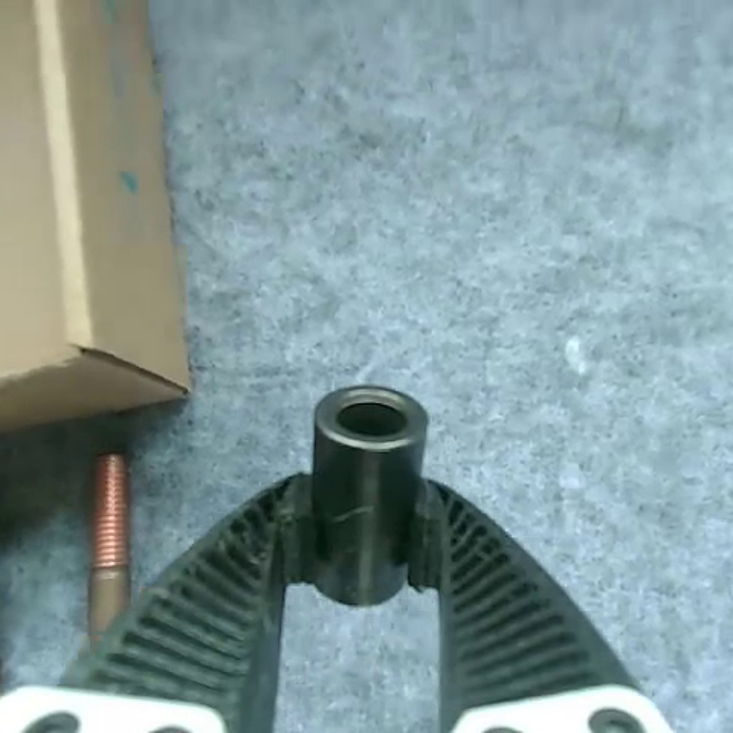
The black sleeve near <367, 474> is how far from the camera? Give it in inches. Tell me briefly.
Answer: 4.2in or so.
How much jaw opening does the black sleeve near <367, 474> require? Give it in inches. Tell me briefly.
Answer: Just about 0.7in.
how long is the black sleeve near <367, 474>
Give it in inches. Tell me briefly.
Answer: around 1.5in
